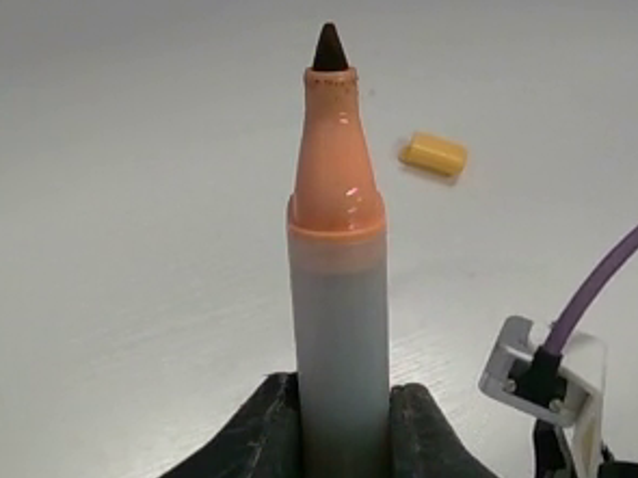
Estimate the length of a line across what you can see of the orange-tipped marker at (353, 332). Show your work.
True size ≈ 1.4 cm
Edges: (296, 337), (388, 330)
Apparent size = √((388 - 296)² + (337 - 330)²) = 92 px
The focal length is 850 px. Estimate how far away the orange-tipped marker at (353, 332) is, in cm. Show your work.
Distance = focal length × true size / apparent size = 850 × 1.4 / 92 = 12.9 cm
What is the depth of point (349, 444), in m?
0.133
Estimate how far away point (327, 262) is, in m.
0.124
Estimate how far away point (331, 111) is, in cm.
12.1
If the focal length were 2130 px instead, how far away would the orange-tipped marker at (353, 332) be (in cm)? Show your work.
Distance = focal length × true size / apparent size = 2130 × 1.4 / 92 = 32.4 cm
